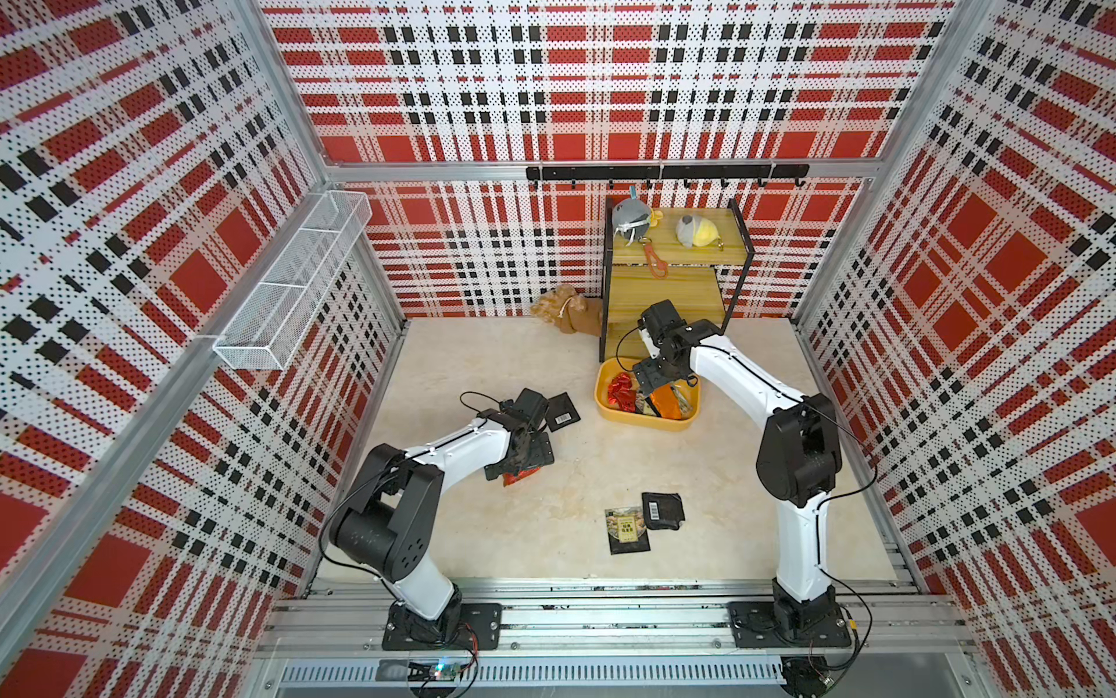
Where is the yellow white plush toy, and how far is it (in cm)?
(692, 231), 86.6 cm
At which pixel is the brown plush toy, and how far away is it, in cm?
(562, 306), 115.3 cm
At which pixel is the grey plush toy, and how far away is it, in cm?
(630, 216), 87.0 cm
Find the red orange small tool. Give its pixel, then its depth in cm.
(658, 268), 86.2 cm
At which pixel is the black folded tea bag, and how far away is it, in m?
(662, 510), 0.882 m
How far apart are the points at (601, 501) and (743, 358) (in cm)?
45.6
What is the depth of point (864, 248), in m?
1.014
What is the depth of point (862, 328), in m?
1.017
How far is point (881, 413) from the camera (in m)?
0.957
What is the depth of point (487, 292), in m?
1.235
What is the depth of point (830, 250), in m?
1.092
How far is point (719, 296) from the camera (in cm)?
106.1
